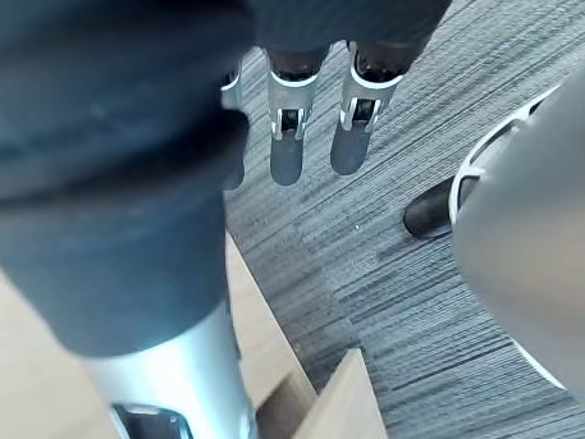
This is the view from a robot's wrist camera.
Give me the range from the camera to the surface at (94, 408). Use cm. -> 28.3 cm
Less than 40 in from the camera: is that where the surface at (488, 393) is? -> yes
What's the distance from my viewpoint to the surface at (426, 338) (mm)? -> 596 mm
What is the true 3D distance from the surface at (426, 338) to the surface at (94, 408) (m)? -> 0.482 m
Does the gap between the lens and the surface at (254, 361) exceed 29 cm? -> yes
